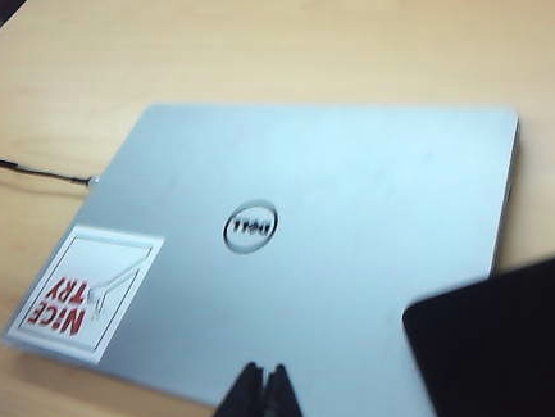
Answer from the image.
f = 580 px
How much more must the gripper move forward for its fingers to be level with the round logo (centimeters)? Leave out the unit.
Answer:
25.1
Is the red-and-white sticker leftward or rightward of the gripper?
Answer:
left
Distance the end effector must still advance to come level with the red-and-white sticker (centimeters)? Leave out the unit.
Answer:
22.6
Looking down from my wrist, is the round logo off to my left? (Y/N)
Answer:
Y
